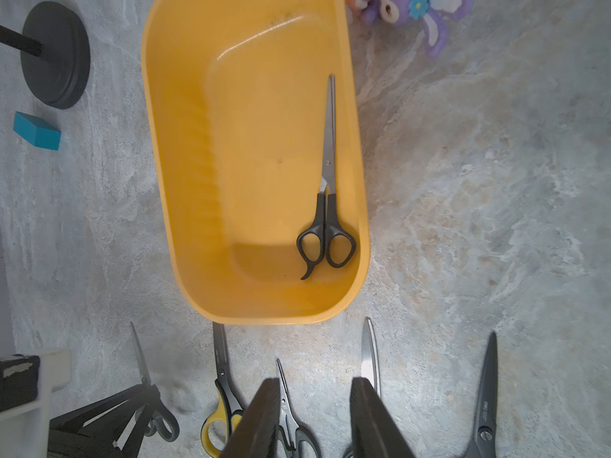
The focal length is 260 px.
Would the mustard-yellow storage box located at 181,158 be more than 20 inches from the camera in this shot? no
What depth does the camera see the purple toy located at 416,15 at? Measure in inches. 7.3 inches
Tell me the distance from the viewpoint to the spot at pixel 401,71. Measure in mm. 209 millimetres
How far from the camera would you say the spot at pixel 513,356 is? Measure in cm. 18.9 centimetres
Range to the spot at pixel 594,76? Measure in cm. 16.6 centimetres
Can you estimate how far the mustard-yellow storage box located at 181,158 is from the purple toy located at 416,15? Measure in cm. 21.3 centimetres
